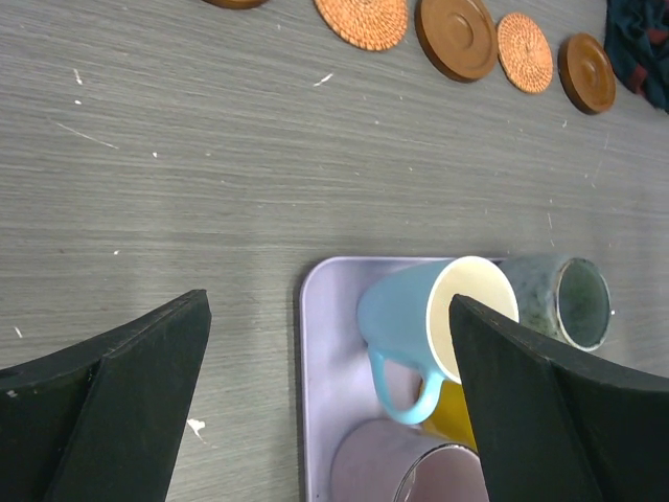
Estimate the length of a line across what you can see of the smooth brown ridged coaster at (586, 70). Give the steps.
Actual size ~ 10.5 cm
Edges: (572, 37), (602, 112)
Size in pixels = sqrt((602 - 572)**2 + (112 - 37)**2) = 81 px
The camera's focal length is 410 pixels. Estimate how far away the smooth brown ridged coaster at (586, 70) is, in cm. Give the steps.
Distance from the camera = focal length * actual size / size in pixels = 410 * 10.5 / 81 = 53.1 cm
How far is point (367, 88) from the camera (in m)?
0.38
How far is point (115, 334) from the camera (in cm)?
9.8
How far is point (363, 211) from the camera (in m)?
0.36
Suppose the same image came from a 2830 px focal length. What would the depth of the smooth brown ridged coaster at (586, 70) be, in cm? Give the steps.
Distance from the camera = focal length * actual size / size in pixels = 2830 * 10.5 / 81 = 366.9 cm
